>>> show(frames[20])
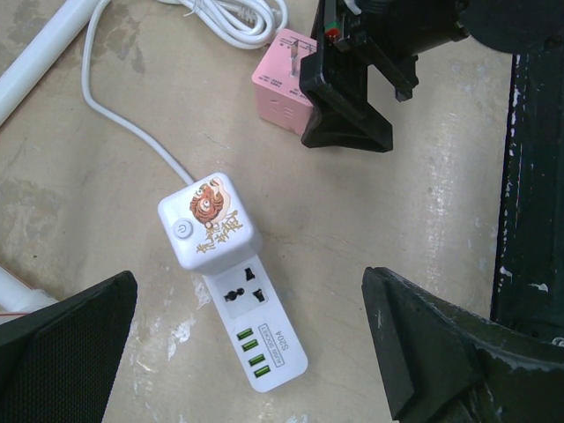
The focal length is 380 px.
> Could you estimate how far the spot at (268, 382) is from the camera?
About 29.0cm
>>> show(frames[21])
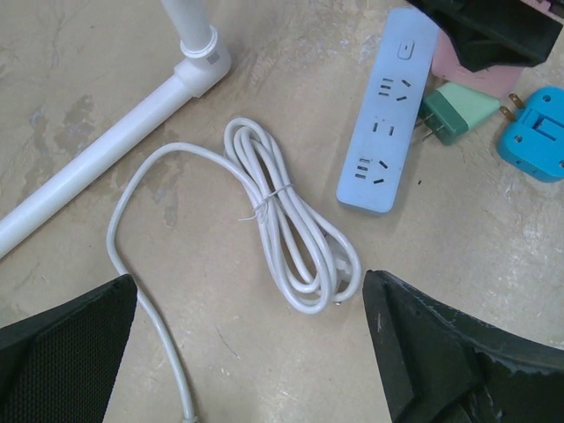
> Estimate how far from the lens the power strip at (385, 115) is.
About 29.9cm
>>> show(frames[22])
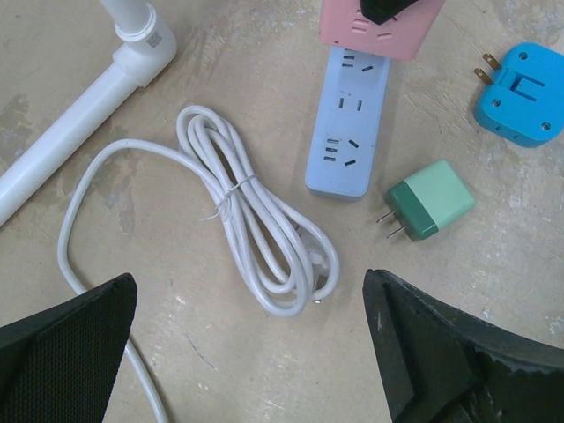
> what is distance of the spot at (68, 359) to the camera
About 9.3cm
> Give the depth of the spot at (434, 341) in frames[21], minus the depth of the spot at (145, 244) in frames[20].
-26.1cm
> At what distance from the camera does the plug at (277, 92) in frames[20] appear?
About 31.2cm
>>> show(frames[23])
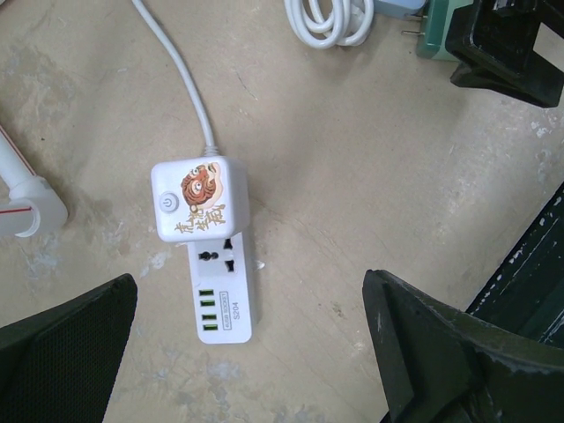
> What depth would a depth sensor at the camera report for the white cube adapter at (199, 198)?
About 25.4cm
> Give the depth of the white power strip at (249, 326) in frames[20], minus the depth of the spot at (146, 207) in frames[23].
-5.3cm
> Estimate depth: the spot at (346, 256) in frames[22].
About 27.9cm
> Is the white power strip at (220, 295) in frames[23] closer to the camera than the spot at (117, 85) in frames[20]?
Yes
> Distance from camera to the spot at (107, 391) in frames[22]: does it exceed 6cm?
Yes
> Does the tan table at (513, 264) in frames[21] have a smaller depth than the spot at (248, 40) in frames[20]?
Yes
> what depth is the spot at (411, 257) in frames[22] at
About 27.3cm
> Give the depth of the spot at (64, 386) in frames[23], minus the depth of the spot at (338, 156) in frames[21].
-23.5cm
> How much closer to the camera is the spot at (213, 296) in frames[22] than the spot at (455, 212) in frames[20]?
6.0cm
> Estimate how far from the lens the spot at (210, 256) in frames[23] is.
About 32.2cm
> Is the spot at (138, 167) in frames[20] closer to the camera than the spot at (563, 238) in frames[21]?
No
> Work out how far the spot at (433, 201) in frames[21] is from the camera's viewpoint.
About 30.7cm
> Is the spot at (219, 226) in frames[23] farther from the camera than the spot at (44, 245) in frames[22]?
No
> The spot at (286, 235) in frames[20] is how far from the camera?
About 34.6cm
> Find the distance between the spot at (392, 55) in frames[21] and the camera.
About 30.8cm
